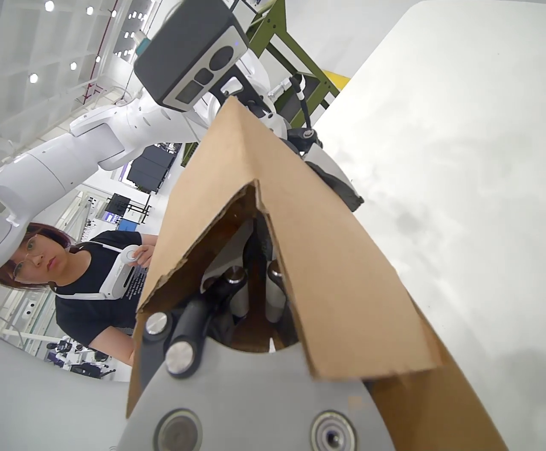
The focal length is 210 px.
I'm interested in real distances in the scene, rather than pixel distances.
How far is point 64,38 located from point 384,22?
5.399 meters

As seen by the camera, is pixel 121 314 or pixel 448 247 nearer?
pixel 448 247

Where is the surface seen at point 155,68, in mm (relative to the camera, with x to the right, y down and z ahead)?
(-66, -85, 116)

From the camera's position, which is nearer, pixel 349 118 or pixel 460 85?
pixel 460 85

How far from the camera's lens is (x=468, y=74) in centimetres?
25.4

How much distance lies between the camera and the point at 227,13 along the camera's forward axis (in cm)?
10.1

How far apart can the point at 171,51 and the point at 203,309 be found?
0.136 m

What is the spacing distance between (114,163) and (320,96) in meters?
0.796

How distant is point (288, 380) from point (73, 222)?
4.729 meters

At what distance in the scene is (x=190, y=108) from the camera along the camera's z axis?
0.489ft

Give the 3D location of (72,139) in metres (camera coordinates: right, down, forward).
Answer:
(-0.338, -0.127, 0.331)

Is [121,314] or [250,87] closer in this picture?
[250,87]

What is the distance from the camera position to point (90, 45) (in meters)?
3.917

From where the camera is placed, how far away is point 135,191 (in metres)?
3.948

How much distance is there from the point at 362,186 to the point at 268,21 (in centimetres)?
66.5

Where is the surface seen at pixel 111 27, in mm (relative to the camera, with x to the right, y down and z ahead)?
(-3351, -3966, 3960)

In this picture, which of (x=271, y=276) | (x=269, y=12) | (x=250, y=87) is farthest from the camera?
(x=269, y=12)

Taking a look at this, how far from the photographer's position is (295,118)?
0.878m

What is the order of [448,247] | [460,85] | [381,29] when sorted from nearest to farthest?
[448,247] → [460,85] → [381,29]

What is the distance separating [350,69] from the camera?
1435 millimetres

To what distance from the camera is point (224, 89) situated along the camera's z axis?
0.211 metres

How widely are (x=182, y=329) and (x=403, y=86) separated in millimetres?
457

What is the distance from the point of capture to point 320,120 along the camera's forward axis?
49.6 cm
